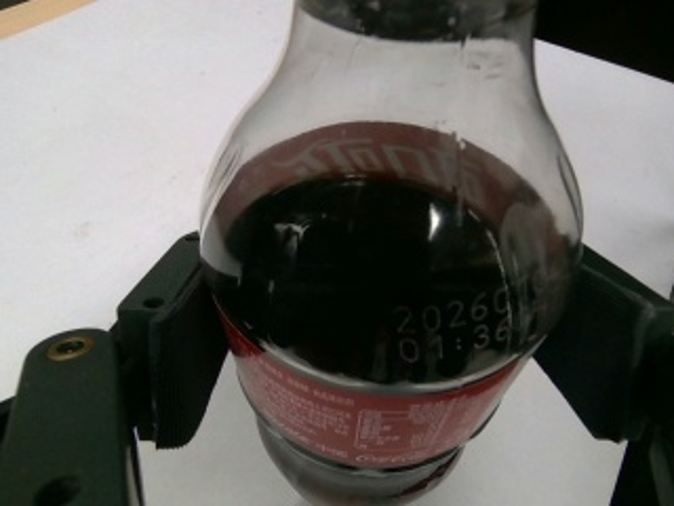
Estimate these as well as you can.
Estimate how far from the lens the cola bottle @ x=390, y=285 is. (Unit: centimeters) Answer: Looks like 6.8 cm.
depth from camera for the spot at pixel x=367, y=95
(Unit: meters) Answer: I'd estimate 0.066 m.
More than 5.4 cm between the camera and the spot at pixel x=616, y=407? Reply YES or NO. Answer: YES
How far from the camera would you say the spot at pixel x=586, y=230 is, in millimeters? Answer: Estimated at 267 mm.
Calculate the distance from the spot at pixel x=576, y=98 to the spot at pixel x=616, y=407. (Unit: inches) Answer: I'd say 13.3 in.
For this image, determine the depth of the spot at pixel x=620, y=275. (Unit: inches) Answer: It's about 3.4 in away.
